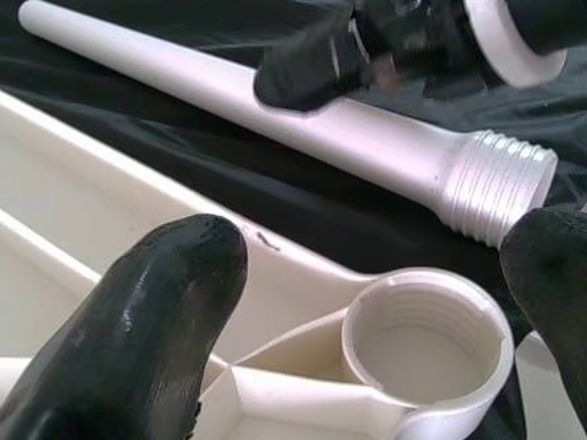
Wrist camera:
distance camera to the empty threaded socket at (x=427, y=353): 18.1 cm
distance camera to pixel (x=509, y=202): 20.9 cm
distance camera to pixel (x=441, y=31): 16.5 cm
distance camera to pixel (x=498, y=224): 21.1 cm
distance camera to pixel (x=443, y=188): 22.1 cm
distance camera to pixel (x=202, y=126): 31.2 cm
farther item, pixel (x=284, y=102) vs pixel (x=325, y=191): Pixel (x=325, y=191)
